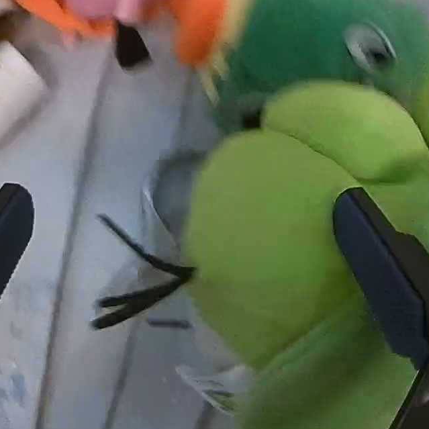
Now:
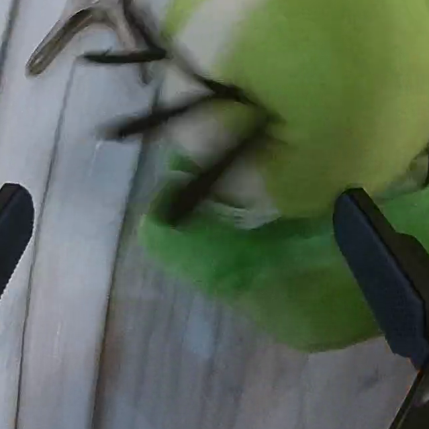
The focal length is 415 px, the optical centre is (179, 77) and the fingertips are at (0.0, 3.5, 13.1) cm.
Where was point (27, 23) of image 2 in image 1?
[90, 242]
